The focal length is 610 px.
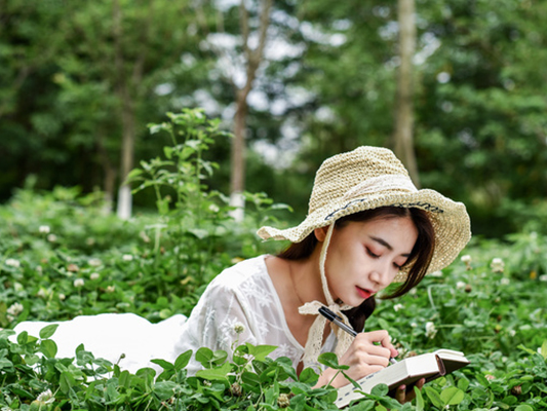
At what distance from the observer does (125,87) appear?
14.6 metres

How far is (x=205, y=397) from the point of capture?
60.0 inches

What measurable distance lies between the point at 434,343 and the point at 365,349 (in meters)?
1.02

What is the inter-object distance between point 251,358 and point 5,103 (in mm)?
17195

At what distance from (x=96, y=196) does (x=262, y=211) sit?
15.6ft

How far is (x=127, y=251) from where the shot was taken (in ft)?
12.2

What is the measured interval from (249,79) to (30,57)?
29.1 ft

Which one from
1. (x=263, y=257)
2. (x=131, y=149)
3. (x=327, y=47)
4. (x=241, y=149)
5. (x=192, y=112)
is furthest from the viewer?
(x=327, y=47)

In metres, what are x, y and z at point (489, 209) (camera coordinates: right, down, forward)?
(7.11, 0.12, 20.12)

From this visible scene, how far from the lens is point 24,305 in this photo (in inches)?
101

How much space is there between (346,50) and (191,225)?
14973 millimetres

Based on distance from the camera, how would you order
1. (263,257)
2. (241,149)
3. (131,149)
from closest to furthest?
1. (263,257)
2. (241,149)
3. (131,149)

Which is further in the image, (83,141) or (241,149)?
(83,141)

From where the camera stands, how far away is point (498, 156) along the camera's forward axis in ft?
57.5

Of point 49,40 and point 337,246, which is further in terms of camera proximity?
point 49,40

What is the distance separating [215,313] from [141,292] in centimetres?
111

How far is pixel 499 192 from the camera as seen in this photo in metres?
21.7

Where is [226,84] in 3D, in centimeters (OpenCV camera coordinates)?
(-150, -384, 1939)

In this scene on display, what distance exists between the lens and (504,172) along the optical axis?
17.8 m

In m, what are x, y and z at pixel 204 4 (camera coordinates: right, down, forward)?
(-1.89, -5.52, 16.75)

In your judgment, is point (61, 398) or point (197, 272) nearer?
point (61, 398)

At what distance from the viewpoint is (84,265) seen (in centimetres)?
324

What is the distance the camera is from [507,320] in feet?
9.45
